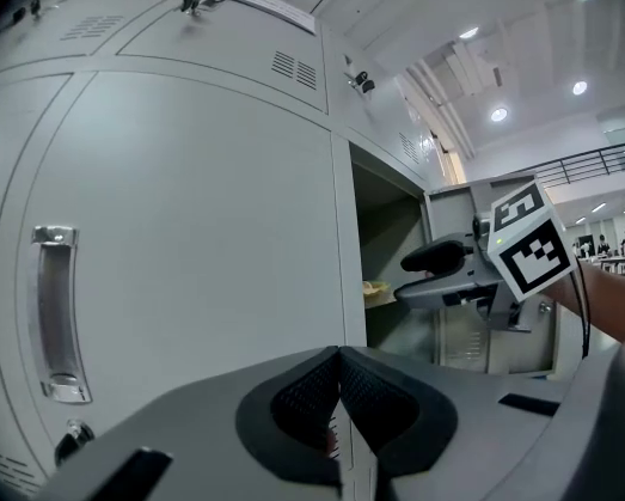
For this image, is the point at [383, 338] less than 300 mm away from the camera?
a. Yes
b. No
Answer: b
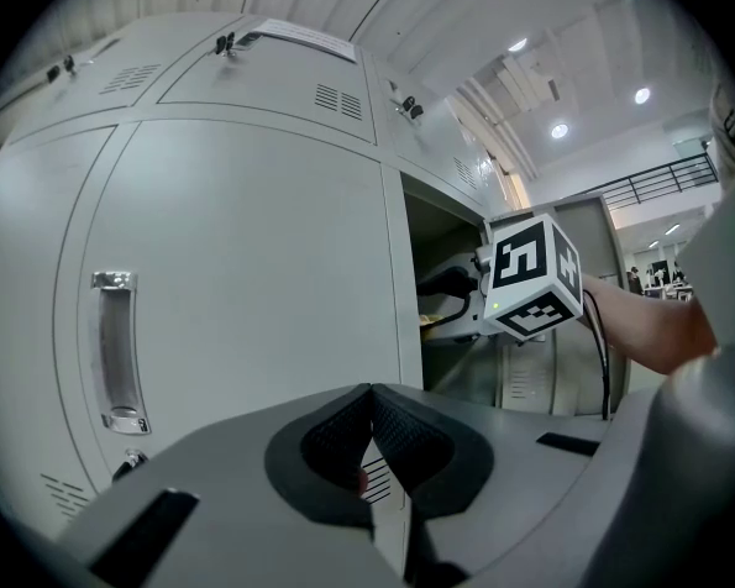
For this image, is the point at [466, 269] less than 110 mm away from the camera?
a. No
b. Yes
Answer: a
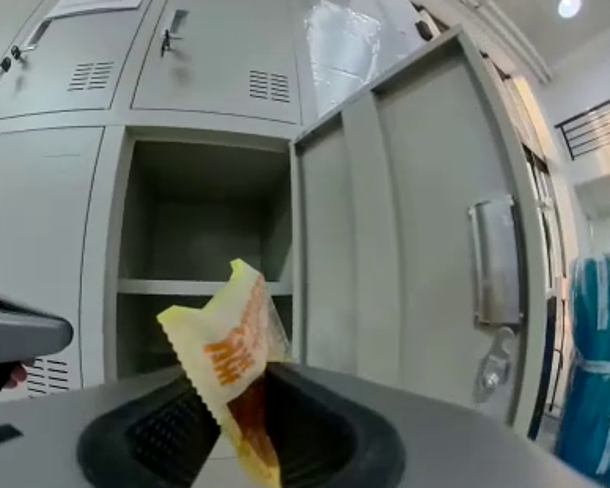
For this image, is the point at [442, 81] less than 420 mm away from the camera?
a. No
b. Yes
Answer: b
